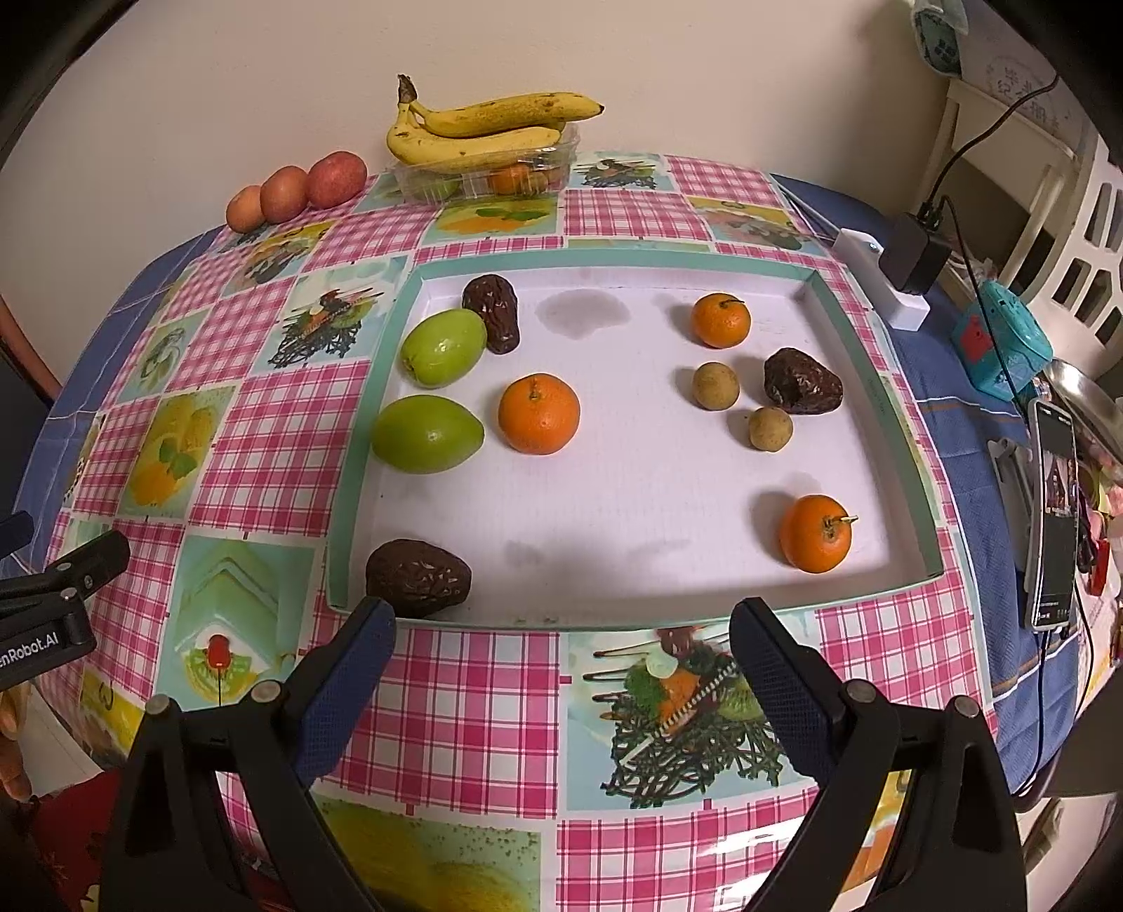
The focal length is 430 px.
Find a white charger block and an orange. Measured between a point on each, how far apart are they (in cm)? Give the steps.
White charger block: at (855, 248), depth ≈ 28.7 cm
Orange: at (540, 410), depth ≈ 19.2 cm
Offset in the image plane ≈ 34.0 cm
Depth offset = 28.7 - 19.2 = 9.5 cm
Distance = sqrt(offset in the image plane^2 + depth offset^2) = sqrt(34.0^2 + 9.5^2) = 35.3 cm
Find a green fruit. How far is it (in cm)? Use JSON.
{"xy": [422, 435], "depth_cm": 19.0}
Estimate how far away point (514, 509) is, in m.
0.203
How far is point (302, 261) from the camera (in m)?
0.327
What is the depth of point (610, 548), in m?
0.193
